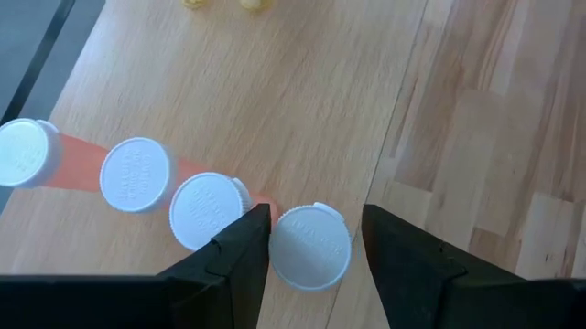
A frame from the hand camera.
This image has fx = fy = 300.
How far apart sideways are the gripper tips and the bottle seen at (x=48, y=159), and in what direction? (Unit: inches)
left by 4.1
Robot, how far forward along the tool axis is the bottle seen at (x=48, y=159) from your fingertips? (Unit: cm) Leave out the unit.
0.8
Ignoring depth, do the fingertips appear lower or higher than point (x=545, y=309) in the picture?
higher
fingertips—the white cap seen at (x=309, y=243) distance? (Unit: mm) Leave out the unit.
18
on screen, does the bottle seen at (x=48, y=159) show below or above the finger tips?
above
